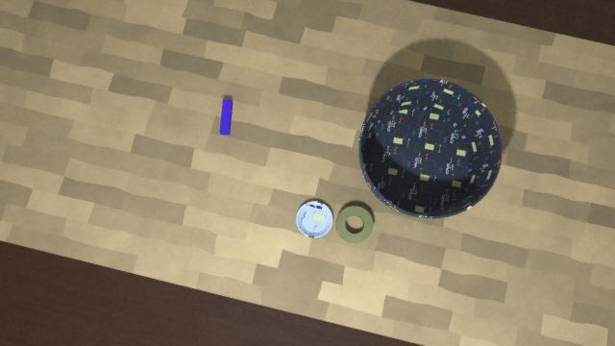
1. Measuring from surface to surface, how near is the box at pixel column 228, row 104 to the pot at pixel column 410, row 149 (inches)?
9.0
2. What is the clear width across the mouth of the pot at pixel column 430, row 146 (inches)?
8.4
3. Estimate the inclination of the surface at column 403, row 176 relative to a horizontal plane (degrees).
0
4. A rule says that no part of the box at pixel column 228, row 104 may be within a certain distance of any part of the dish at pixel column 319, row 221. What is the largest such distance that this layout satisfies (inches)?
7.1
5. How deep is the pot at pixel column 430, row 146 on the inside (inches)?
4.2
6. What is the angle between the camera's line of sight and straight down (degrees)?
10
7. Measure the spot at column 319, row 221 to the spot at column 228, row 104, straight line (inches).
10.2
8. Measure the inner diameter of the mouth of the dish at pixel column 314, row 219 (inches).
2.3
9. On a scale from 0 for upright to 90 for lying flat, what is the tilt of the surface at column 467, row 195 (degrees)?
9
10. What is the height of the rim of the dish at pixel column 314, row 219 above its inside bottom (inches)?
0.3
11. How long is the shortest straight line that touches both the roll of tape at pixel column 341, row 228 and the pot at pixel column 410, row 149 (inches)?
1.1
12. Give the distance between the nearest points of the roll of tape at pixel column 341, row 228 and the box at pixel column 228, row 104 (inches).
9.3
